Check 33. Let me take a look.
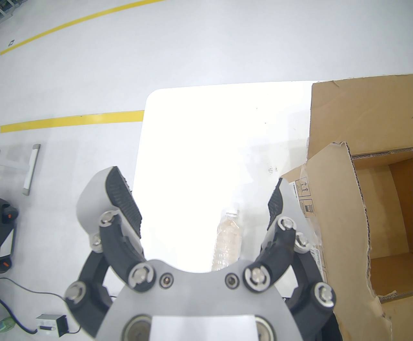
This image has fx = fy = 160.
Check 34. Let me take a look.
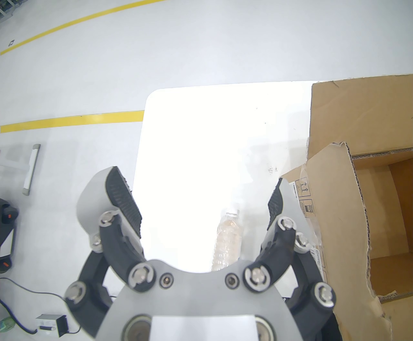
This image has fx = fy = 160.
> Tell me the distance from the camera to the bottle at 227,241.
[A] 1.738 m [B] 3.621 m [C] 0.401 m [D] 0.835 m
C
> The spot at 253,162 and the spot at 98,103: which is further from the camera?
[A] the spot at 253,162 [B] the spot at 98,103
B
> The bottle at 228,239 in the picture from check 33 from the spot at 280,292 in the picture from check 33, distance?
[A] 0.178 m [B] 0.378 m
A
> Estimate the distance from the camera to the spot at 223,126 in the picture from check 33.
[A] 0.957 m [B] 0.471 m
B
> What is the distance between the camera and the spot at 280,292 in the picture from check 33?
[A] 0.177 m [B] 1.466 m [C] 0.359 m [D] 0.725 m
C
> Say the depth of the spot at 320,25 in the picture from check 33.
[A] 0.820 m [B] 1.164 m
B
